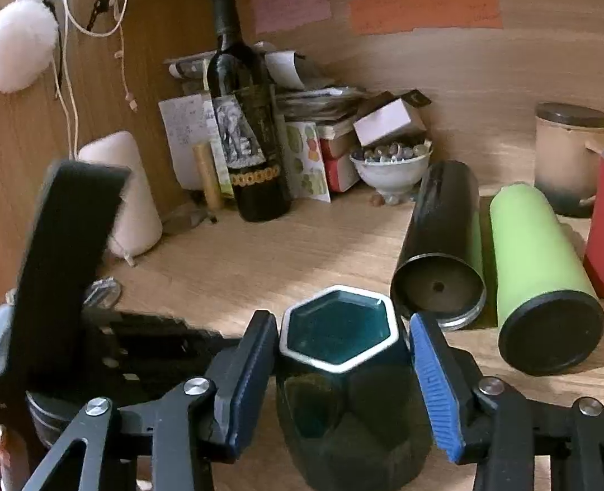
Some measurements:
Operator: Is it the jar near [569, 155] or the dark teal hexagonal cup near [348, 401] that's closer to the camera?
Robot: The dark teal hexagonal cup.
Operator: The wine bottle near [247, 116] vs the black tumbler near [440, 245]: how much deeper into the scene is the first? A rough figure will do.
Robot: 164 millimeters.
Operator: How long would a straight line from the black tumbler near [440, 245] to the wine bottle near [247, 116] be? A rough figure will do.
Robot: 266 millimeters.
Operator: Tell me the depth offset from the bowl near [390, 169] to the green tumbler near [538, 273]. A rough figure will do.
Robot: -235 millimeters.
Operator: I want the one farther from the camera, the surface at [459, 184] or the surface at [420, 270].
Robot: The surface at [459, 184].
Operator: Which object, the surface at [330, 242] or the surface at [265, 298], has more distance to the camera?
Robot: The surface at [330, 242].
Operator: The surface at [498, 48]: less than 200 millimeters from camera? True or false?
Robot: False.
